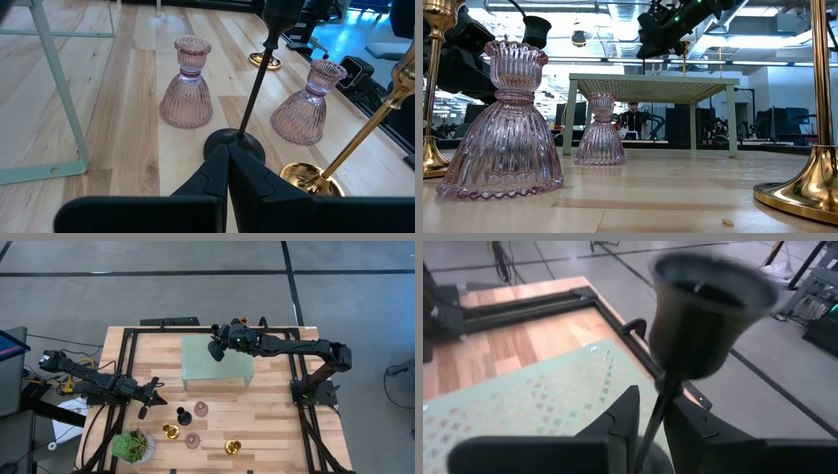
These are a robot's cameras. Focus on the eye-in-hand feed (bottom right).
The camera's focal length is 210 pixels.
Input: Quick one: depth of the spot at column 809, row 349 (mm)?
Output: 1972 millimetres
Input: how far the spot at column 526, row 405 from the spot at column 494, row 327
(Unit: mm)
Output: 370 millimetres
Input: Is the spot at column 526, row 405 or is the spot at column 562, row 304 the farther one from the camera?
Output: the spot at column 562, row 304
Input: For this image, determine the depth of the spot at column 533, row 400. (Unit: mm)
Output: 204 millimetres
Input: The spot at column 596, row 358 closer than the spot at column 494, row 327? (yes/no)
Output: yes
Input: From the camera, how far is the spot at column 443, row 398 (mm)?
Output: 193 millimetres
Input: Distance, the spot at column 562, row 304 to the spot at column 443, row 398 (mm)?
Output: 405 millimetres
